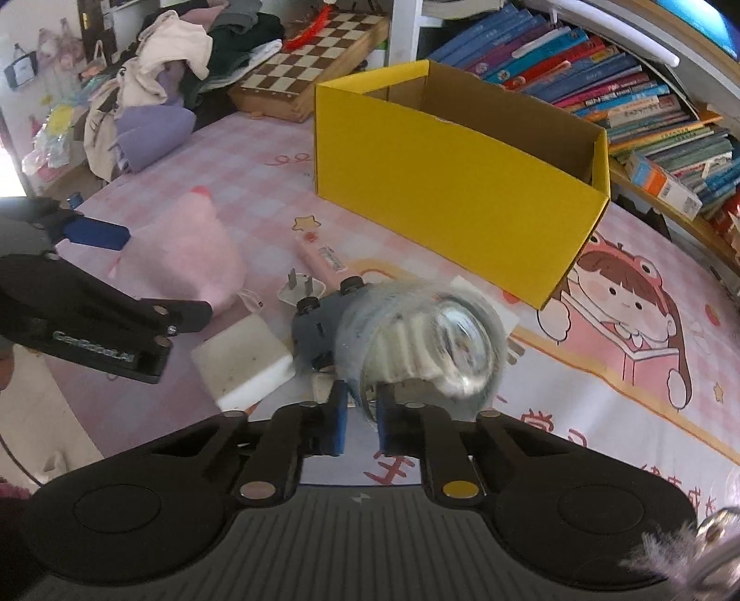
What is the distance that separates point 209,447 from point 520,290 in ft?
0.83

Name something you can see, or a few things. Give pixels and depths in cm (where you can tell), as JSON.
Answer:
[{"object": "grey toy car", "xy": [319, 328], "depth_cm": 19.0}, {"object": "clear plastic jar", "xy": [426, 342]}, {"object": "white block", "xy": [244, 364], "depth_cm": 18.8}]

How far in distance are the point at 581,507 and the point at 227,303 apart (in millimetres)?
220

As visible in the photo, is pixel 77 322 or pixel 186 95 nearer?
pixel 77 322

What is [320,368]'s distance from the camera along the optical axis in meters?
0.19

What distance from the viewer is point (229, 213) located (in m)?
0.31

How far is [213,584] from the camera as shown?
1.28 inches

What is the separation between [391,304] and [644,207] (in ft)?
2.47

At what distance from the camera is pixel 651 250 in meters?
0.34

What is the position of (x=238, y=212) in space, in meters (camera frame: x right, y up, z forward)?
(-0.115, 0.093, 0.314)

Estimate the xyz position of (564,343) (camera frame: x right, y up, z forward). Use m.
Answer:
(0.166, -0.029, 0.242)

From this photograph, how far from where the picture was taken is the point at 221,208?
0.32m

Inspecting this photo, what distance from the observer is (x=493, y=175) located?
8.21 inches

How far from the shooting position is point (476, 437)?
0.08 meters

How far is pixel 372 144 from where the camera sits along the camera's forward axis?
254 millimetres

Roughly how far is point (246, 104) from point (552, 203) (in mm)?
477

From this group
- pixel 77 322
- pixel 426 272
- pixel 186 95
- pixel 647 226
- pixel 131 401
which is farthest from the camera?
pixel 186 95

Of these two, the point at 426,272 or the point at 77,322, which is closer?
the point at 77,322
